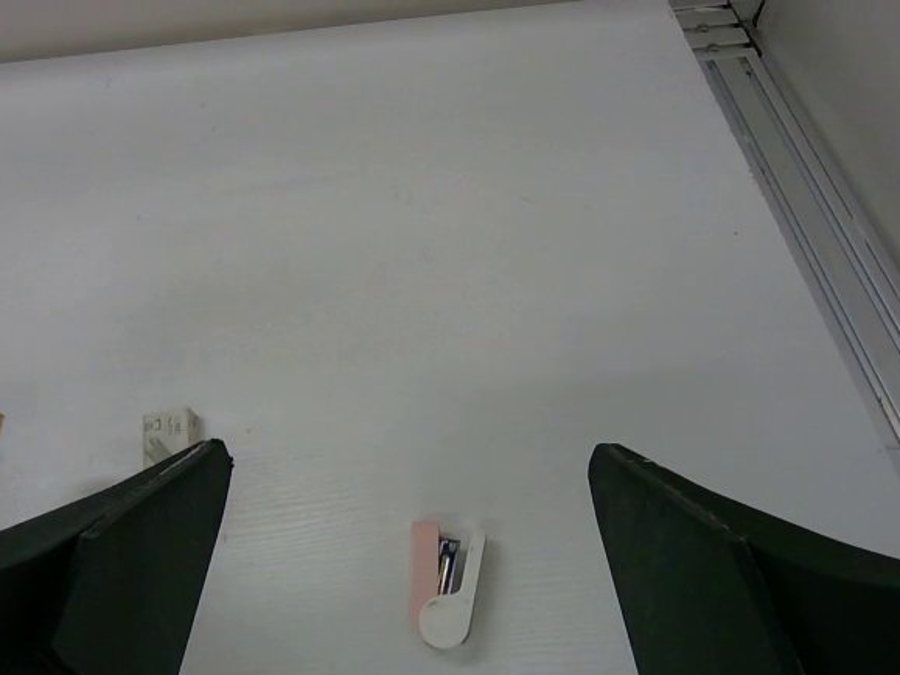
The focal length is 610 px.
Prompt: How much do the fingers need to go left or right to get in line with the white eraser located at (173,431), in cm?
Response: left 14.5 cm

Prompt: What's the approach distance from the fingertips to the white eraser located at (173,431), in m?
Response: roughly 0.137 m

